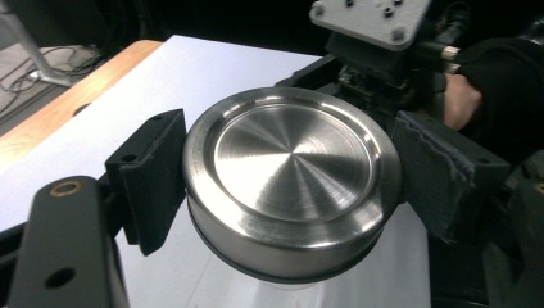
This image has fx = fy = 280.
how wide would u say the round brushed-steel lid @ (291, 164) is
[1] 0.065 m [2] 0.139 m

1

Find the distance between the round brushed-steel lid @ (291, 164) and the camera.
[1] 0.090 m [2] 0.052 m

1

